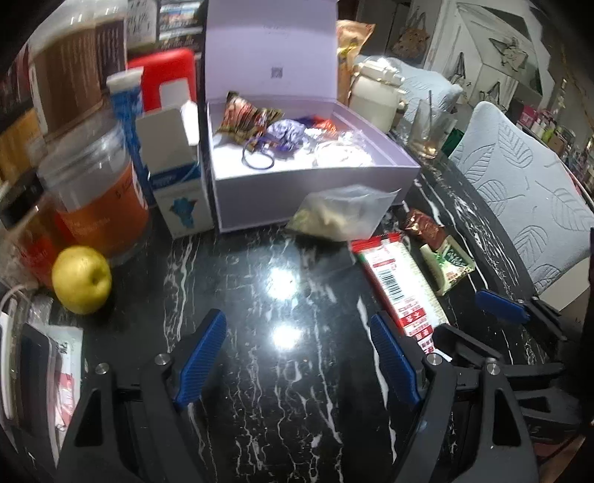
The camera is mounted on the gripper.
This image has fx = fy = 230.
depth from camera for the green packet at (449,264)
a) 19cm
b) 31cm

a)

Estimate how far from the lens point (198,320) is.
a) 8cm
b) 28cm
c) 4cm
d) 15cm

d)

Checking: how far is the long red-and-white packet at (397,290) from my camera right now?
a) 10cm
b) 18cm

b)

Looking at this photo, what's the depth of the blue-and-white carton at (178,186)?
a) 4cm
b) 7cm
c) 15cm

c)

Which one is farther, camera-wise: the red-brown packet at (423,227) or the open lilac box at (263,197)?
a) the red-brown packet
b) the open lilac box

a)

